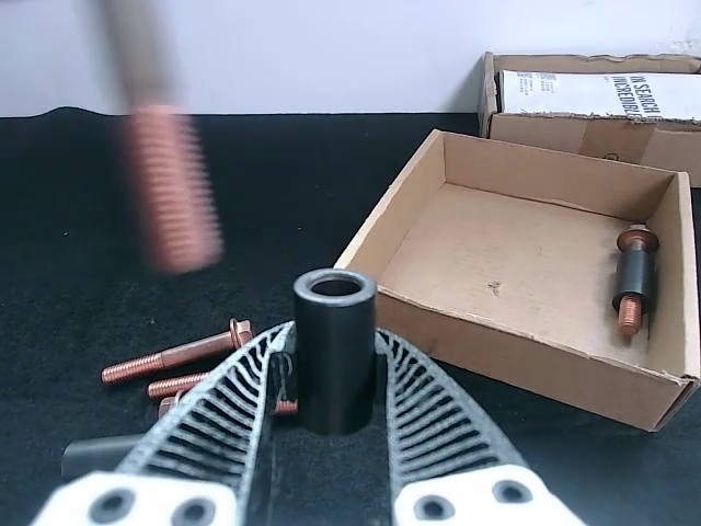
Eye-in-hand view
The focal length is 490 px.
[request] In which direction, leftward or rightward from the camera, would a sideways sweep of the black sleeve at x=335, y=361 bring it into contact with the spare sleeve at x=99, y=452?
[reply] Leftward
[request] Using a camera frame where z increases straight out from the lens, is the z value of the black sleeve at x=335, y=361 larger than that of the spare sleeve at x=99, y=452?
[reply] No
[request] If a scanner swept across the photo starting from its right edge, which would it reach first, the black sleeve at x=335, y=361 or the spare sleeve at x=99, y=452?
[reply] The black sleeve
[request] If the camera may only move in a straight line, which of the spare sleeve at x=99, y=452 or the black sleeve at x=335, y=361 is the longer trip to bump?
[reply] The spare sleeve
